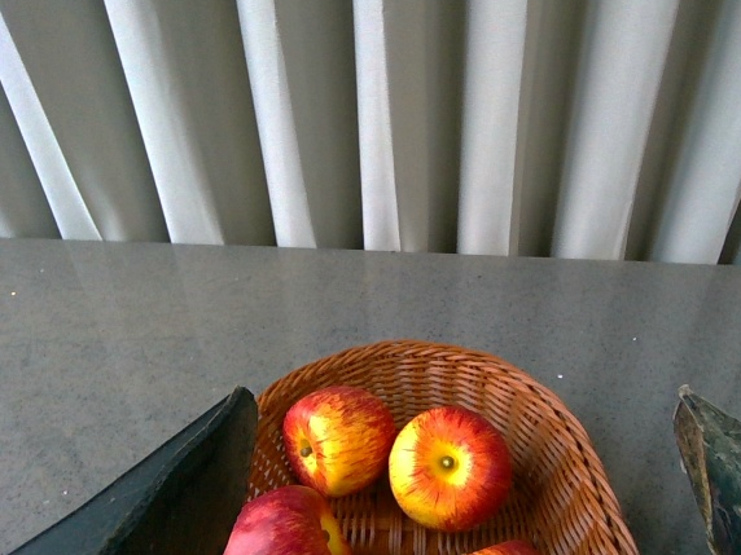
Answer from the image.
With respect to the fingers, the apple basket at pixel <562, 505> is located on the right.
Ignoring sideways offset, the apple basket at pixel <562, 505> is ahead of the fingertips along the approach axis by 125 mm.
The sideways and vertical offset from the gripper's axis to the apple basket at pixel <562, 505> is 80 mm to the right and 189 mm down.
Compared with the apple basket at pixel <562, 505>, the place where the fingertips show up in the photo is higher.
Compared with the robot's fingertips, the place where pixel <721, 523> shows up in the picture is lower.
